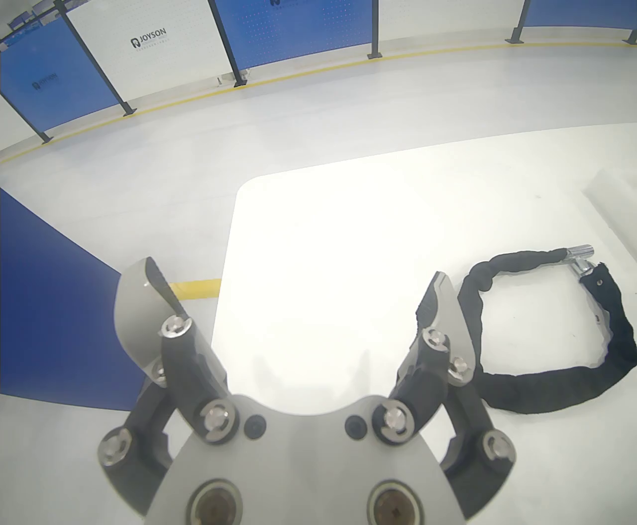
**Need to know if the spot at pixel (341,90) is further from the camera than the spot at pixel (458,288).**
yes

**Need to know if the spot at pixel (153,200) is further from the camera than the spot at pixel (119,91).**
no

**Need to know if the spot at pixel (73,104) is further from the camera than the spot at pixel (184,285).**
yes

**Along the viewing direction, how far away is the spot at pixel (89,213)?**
approximately 5.8 feet

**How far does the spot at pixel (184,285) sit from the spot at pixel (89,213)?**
approximately 4.2 feet

